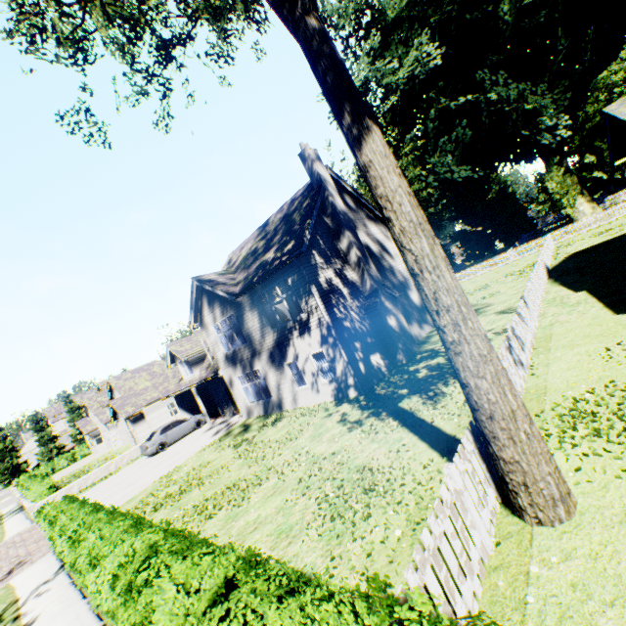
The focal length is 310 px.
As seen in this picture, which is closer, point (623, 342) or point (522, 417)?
point (522, 417)

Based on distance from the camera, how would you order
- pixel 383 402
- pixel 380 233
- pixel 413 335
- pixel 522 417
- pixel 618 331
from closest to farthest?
pixel 522 417
pixel 618 331
pixel 383 402
pixel 413 335
pixel 380 233

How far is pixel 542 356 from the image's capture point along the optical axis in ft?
30.7

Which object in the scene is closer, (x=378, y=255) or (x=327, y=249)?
(x=327, y=249)

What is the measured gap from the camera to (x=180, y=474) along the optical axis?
15039 millimetres

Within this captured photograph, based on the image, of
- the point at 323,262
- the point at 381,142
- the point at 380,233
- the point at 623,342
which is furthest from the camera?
the point at 380,233

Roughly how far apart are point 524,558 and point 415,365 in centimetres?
1058

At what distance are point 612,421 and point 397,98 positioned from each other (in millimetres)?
34265

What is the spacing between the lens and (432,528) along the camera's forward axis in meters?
3.63

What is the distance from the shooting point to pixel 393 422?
9.75m

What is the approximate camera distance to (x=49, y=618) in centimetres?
785

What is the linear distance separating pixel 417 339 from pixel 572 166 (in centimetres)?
6117

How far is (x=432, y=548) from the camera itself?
3.52 meters

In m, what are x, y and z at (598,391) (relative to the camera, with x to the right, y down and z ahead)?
(6.01, 1.66, 6.59)

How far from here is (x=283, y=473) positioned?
32.1ft

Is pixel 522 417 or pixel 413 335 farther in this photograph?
pixel 413 335

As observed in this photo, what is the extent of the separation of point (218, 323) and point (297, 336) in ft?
20.8

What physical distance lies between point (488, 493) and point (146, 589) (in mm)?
5051

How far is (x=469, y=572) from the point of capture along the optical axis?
383 cm

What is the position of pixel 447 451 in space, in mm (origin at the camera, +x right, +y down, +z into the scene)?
(2983, 3069, 6941)

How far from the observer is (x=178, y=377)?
26.9m

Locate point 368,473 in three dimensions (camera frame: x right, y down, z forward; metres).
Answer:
(1.35, 3.93, 7.64)

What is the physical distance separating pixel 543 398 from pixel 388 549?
16.3 ft
